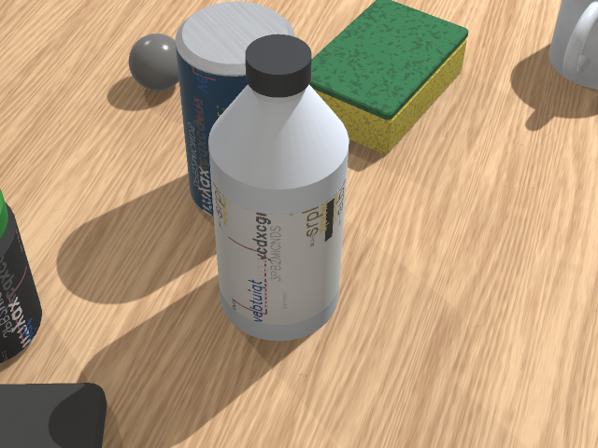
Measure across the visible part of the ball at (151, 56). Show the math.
Actual span ~ 3.7 cm
Edges: (150, 35), (155, 89)
Span in pixels = sqrt((155 - 150)**2 + (89 - 35)**2) = 54 px
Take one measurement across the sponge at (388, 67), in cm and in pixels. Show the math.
Actual span ~ 8.0 cm
Edges: (345, 28), (430, 104)
Span in pixels = sqrt((430 - 345)**2 + (104 - 28)**2) = 114 px
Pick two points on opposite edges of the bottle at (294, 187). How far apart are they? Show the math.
Actual span ~ 6.6 cm
Edges: (211, 187), (345, 187)
Span in pixels = 345 - 211 = 134 px
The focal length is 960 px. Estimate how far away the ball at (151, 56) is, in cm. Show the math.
Depth = focal length * actual span / span in pixels = 960 * 3.7 / 54 = 65.8 cm
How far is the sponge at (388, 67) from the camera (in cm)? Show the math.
Depth = focal length * actual span / span in pixels = 960 * 8.0 / 114 = 67.4 cm
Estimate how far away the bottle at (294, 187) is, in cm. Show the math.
Depth = focal length * actual span / span in pixels = 960 * 6.6 / 134 = 47.3 cm
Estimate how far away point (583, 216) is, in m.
0.603
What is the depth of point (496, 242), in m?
0.587
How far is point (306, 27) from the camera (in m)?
0.736
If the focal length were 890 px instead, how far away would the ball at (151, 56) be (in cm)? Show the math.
Depth = focal length * actual span / span in pixels = 890 * 3.7 / 54 = 61.0 cm
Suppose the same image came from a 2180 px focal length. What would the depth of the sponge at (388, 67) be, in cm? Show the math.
Depth = focal length * actual span / span in pixels = 2180 * 8.0 / 114 = 153.0 cm
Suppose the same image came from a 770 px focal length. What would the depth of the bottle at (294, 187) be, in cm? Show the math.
Depth = focal length * actual span / span in pixels = 770 * 6.6 / 134 = 37.9 cm
